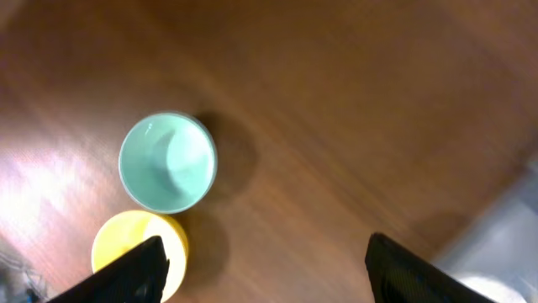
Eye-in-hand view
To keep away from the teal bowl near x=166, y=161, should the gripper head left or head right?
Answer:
right
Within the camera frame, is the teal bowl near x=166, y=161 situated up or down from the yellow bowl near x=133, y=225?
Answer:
up
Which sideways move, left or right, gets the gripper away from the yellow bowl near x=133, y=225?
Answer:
right
